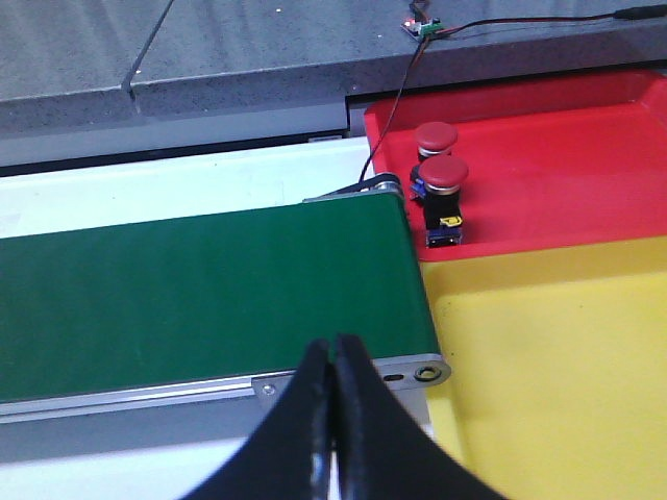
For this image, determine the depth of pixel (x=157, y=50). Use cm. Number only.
58.8
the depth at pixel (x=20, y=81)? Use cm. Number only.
56.2
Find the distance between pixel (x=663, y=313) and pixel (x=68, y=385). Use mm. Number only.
402
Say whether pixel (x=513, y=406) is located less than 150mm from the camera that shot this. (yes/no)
No.
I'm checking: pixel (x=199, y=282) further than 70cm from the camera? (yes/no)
No.
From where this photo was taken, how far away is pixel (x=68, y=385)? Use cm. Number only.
30.3
